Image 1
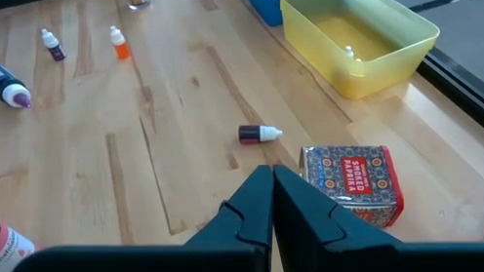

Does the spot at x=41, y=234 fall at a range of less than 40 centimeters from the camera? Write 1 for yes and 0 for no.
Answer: 1
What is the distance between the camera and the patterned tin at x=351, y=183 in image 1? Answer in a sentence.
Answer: The scene depth at the patterned tin at x=351, y=183 in image 1 is 27.3 centimeters.
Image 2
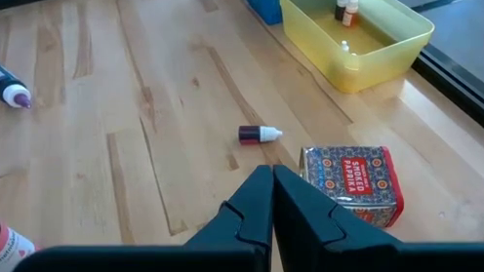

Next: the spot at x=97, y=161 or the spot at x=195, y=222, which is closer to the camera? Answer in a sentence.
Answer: Weighing the spot at x=97, y=161 against the spot at x=195, y=222 for camera distance, the nearer is the spot at x=195, y=222.
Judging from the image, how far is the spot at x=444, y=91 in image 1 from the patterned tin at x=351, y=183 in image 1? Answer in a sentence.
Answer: A straight line from the spot at x=444, y=91 in image 1 to the patterned tin at x=351, y=183 in image 1 would be 22.2 centimeters long.
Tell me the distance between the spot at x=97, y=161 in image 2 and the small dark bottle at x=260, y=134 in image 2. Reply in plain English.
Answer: Straight-line distance, the spot at x=97, y=161 in image 2 to the small dark bottle at x=260, y=134 in image 2: 18.8 centimeters.
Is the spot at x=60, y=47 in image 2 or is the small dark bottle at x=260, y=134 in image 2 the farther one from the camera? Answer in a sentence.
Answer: Of the spot at x=60, y=47 in image 2 and the small dark bottle at x=260, y=134 in image 2, the one sitting further away is the spot at x=60, y=47 in image 2.
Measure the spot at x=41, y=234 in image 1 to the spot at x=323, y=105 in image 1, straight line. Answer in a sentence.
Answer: The distance from the spot at x=41, y=234 in image 1 to the spot at x=323, y=105 in image 1 is 33.5 centimeters.
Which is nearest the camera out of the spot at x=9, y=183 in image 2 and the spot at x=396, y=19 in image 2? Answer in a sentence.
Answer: In the comparison between the spot at x=9, y=183 in image 2 and the spot at x=396, y=19 in image 2, the closer to the camera is the spot at x=9, y=183 in image 2.
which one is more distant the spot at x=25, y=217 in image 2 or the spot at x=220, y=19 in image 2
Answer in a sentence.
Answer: Looking at the spot at x=25, y=217 in image 2 and the spot at x=220, y=19 in image 2, the one further back is the spot at x=220, y=19 in image 2.
